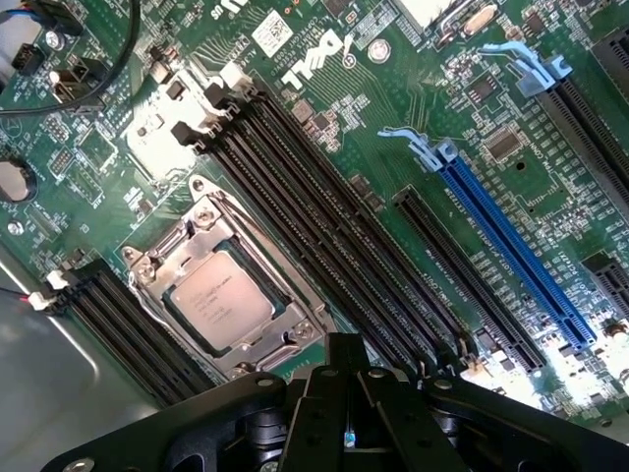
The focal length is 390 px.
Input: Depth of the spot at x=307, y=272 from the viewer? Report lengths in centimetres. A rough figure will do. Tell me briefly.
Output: Roughly 17 cm.
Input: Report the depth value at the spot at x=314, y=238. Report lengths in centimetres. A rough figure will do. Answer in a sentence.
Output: The depth is 16 cm.
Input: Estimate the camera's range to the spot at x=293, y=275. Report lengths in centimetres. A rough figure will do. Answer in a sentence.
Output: Its depth is about 18 cm.
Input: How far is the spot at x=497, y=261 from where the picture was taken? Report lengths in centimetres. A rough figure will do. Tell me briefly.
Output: 16 cm or so.
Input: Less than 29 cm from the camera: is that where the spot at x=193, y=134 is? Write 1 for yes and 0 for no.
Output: 1
